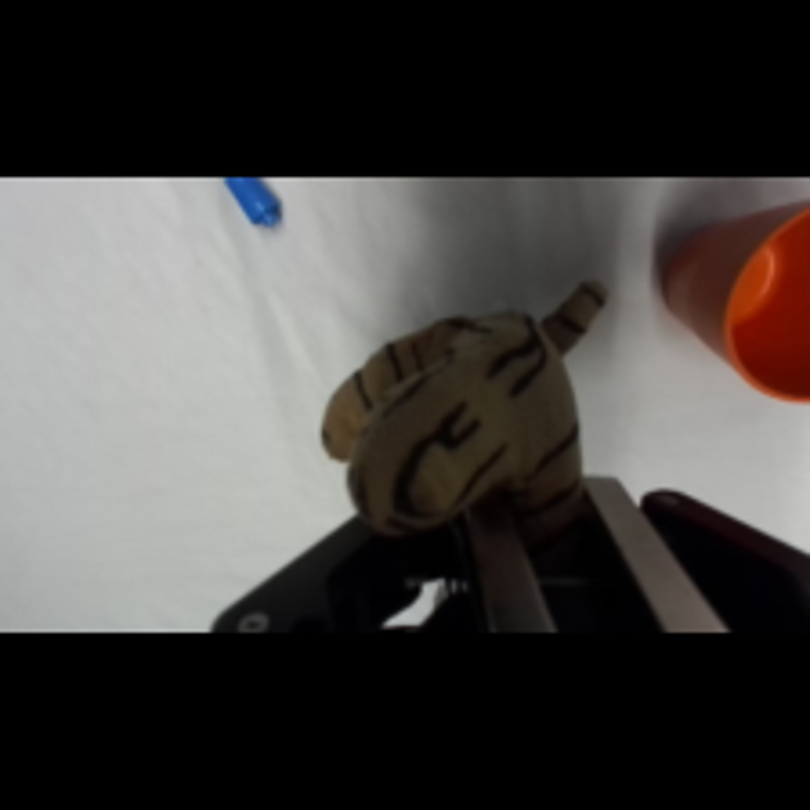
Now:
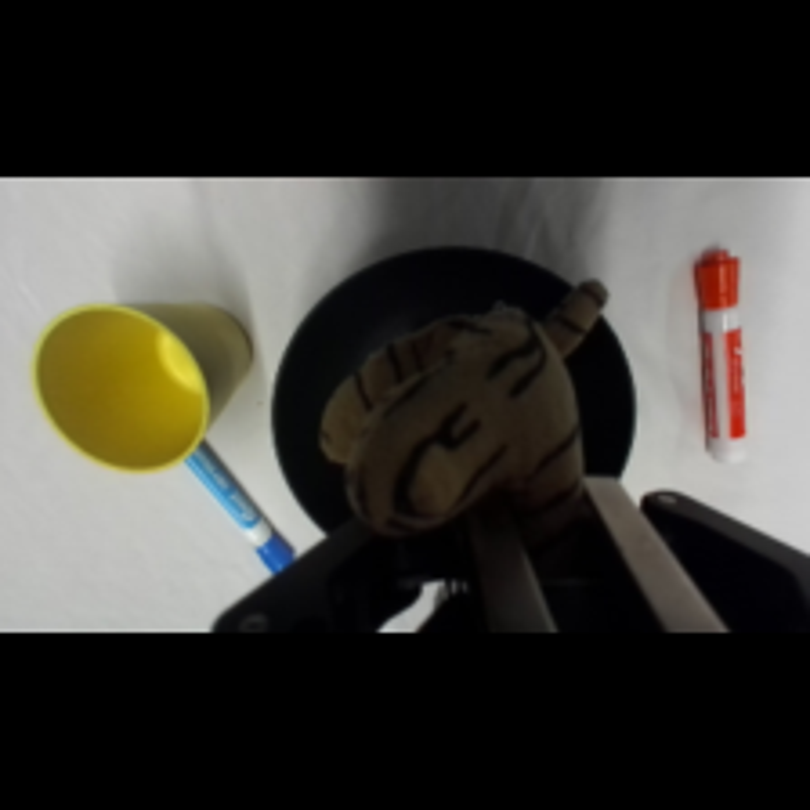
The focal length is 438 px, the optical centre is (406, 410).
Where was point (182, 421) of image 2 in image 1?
out of view
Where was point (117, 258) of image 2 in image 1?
out of view
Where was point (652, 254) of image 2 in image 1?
out of view
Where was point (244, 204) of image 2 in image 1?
out of view
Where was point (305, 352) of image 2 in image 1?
out of view
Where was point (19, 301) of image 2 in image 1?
out of view
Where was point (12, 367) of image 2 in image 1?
out of view
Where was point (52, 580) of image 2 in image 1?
out of view
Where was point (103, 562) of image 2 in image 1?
[49, 246]
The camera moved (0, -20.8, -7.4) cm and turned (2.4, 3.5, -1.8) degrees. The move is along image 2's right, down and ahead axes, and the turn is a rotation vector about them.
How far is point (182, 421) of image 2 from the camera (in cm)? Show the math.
In image 1: out of view, so can't triangulate
Estimated depth: about 24.7 cm
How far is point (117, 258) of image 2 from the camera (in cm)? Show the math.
In image 1: out of view, so can't triangulate
Estimated depth: about 25.2 cm
